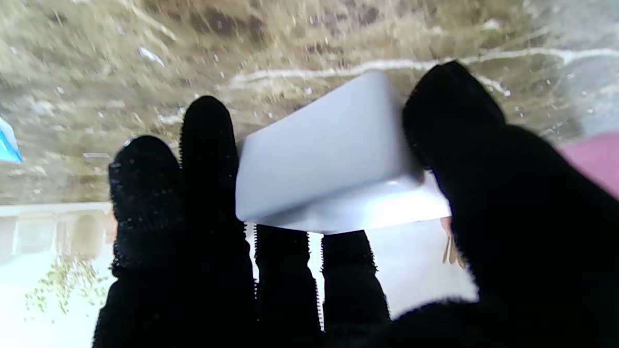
Give me the range from the camera to pixel [94, 288].
Answer:
~513 mm.
how about pixel [526, 11], is it farther than 70 mm from the camera
Yes or no?
Answer:
Yes.
Estimate the distance between the camera and pixel [39, 92].
Answer:
~182 mm.
Estimate the camera's range to pixel [446, 39].
Answer:
~184 mm.
Along the viewing direction, how far away is pixel [409, 40]?
Answer:
~181 mm.
Report the depth value at pixel [168, 98].
Answer:
~208 mm.
If you stretched a string from pixel [409, 40] straight to pixel [39, 92], how long would it be?
Answer:
~251 mm.
